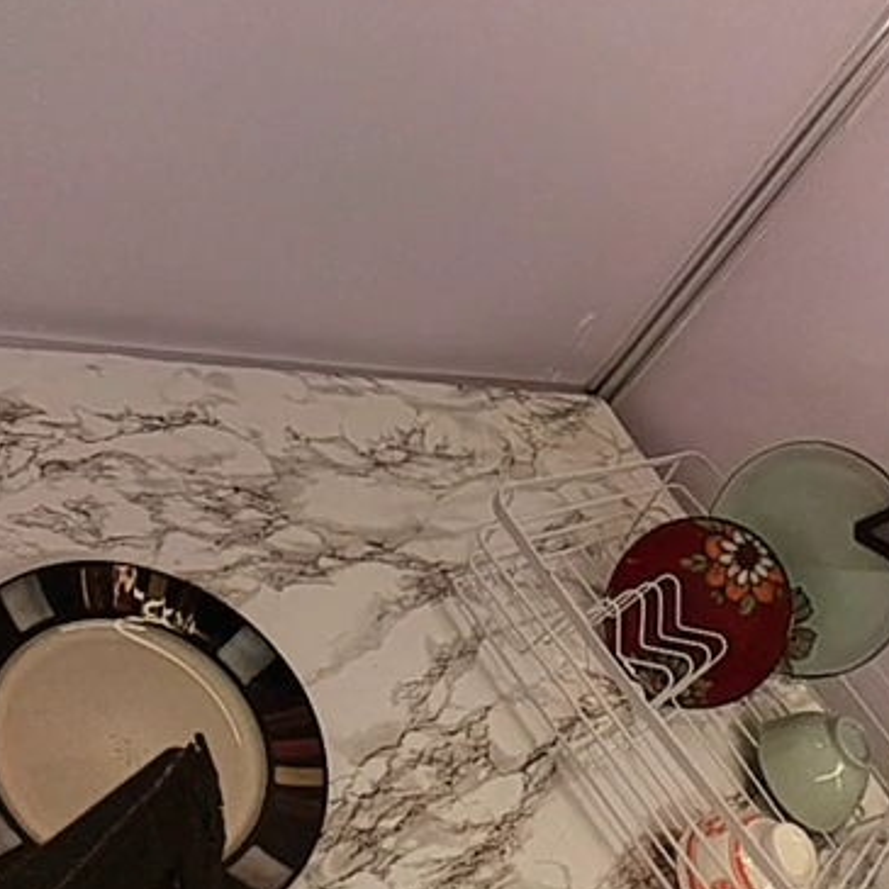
Which way is the black-rimmed cream plate @ [86, 668], left or right of the gripper jaws? To bring the tool in line with the black-rimmed cream plate @ [86, 668], nudge it left.
Depth reading at the black-rimmed cream plate @ [86, 668]? Use m. In camera coordinates, the black-rimmed cream plate @ [86, 668] has a depth of 0.389 meters.
